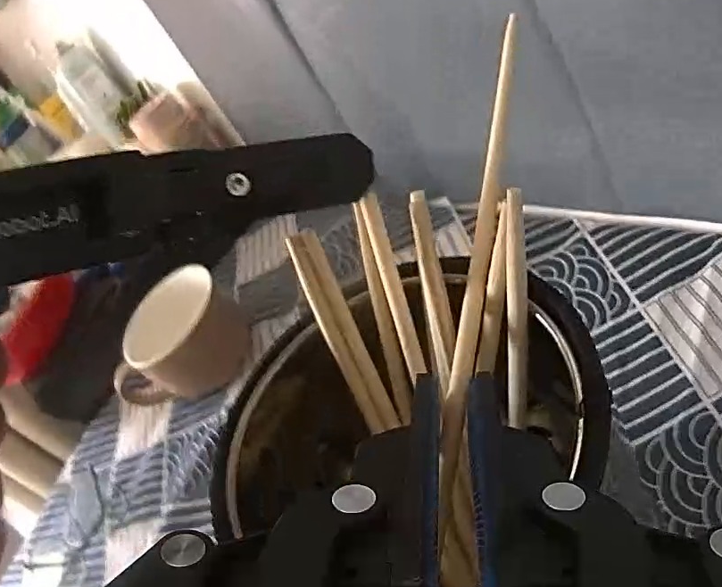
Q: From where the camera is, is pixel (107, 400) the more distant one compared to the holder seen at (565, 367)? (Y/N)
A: Y
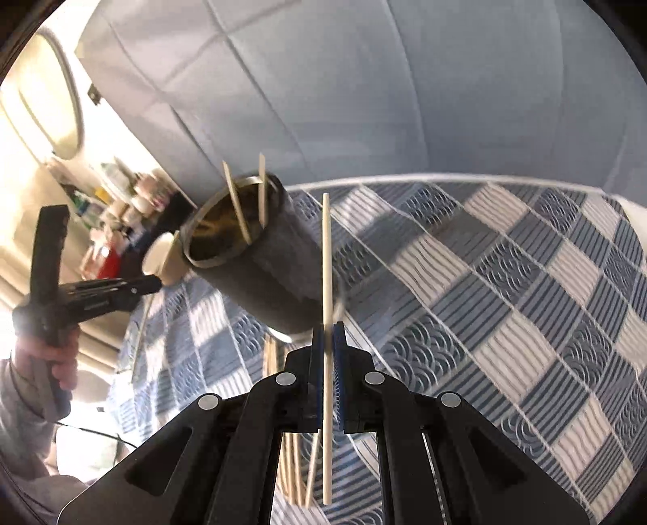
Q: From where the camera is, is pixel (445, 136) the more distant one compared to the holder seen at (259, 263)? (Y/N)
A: Y
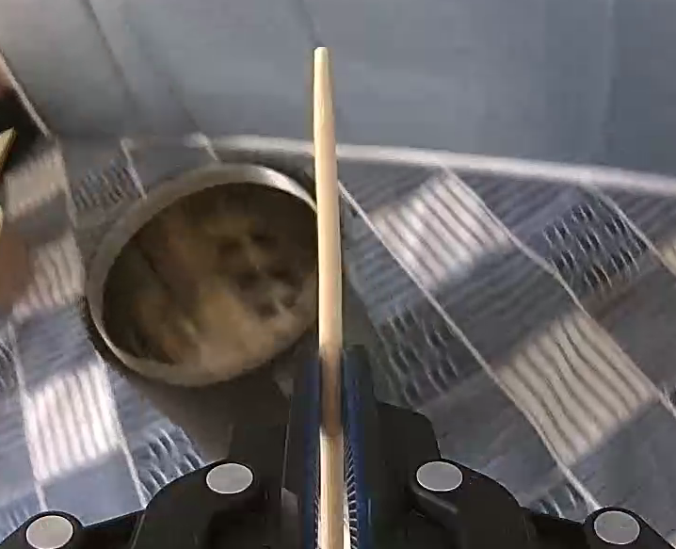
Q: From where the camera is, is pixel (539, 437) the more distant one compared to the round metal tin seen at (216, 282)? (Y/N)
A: Y
